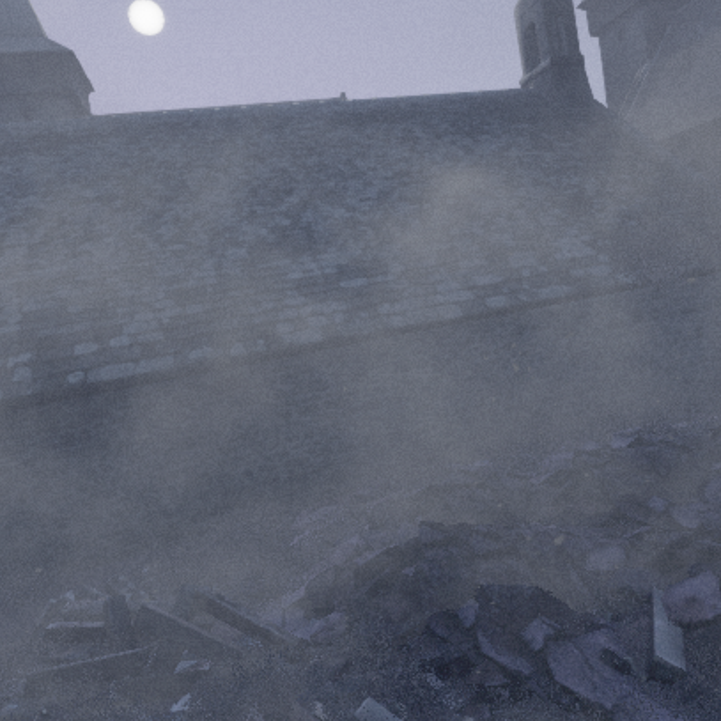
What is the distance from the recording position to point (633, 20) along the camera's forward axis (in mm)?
22752

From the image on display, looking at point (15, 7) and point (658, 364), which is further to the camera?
point (15, 7)

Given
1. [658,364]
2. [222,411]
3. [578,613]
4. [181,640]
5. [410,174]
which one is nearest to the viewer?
[578,613]

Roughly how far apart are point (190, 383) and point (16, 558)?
11.7 ft

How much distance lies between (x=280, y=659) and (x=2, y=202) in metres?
11.3

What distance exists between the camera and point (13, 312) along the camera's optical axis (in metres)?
10.2

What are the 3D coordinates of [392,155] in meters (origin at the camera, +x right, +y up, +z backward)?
(0.86, 5.37, -14.14)

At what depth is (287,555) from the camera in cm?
799

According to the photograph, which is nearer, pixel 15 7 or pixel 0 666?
pixel 0 666

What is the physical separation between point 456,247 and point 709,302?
19.1 ft

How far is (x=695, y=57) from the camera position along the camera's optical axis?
19601mm

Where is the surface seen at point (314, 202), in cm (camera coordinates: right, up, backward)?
(-100, 363, -1264)

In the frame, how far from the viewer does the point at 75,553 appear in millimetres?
9681

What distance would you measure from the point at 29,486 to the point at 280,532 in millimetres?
3900

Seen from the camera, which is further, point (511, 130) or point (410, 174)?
point (511, 130)

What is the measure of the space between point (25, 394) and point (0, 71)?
70.6 ft

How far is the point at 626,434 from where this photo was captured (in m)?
10.1

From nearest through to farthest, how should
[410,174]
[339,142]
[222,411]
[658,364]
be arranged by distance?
[222,411]
[658,364]
[410,174]
[339,142]

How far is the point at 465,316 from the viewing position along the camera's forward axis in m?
10.5

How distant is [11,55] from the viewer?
23476 millimetres

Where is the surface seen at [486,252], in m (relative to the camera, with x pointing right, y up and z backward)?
(2.72, 2.35, -11.74)

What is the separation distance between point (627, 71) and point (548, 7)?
9.94 meters

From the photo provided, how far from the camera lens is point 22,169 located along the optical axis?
1342 cm
